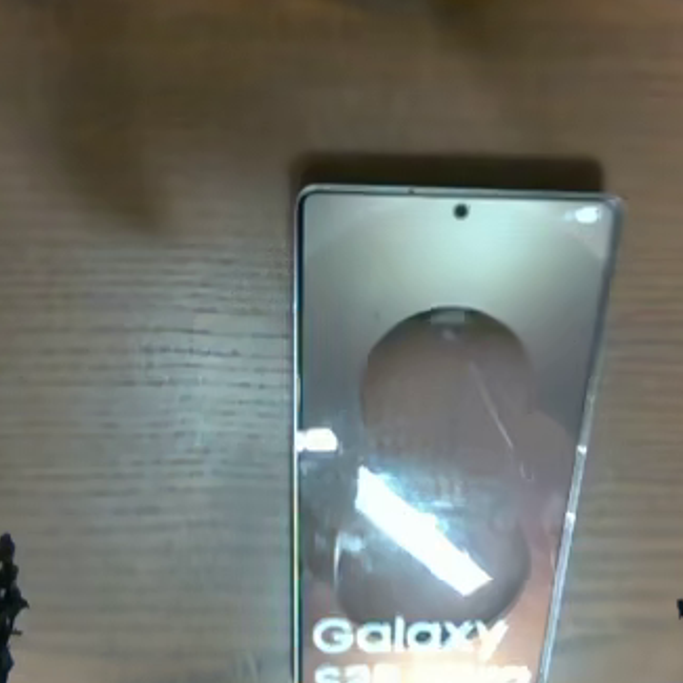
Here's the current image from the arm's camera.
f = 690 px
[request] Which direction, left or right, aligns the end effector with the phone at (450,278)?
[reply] Right.
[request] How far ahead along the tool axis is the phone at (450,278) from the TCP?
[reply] 86 millimeters.
